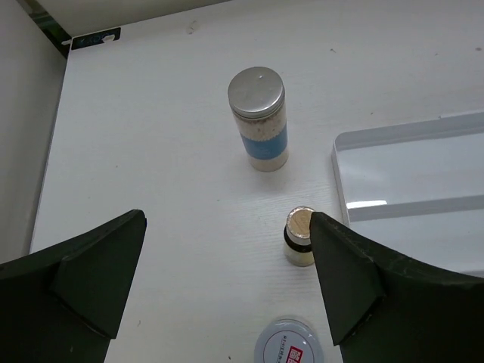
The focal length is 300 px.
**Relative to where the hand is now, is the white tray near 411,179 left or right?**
right

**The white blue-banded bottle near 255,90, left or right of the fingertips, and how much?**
right by 2.4 cm

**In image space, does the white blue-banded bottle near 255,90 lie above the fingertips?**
yes

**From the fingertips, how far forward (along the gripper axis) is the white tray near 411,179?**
approx. 16.5 cm

